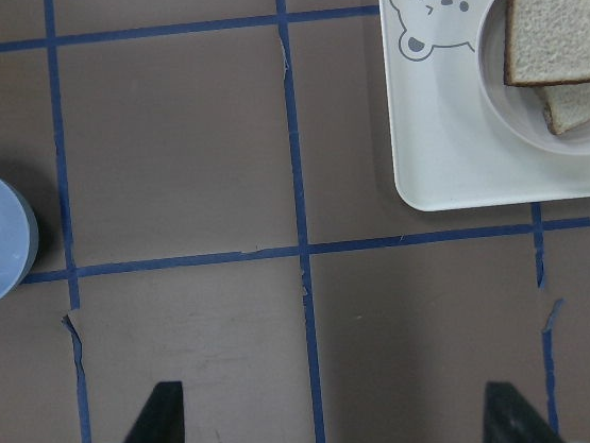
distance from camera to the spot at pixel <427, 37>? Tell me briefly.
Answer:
Around 50.4 cm.
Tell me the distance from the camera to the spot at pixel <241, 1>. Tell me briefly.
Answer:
I'd say 50.5 cm.
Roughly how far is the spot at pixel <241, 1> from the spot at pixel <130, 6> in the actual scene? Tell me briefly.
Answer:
They're about 11.5 cm apart.
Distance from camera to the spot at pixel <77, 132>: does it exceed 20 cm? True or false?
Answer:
True
